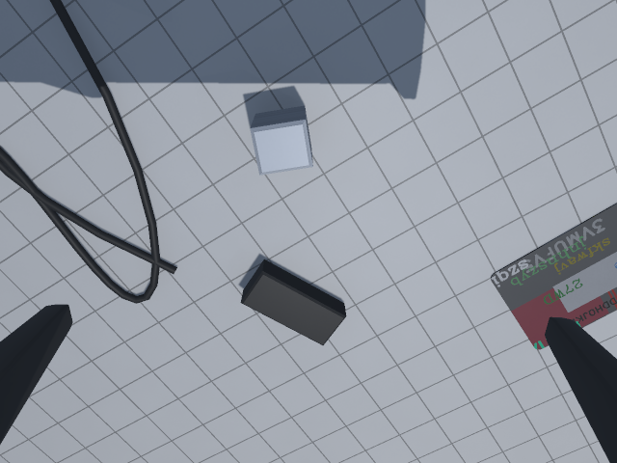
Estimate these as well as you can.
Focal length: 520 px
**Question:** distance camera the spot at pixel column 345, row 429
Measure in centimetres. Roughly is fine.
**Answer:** 29

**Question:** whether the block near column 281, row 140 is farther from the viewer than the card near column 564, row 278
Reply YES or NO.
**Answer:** NO.

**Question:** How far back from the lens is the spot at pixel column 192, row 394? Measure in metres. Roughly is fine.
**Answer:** 0.27

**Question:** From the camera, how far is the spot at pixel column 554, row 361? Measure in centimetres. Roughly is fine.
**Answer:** 27

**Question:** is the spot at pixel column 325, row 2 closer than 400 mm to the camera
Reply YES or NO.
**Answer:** YES.

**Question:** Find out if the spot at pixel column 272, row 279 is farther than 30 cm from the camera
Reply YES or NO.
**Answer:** NO.

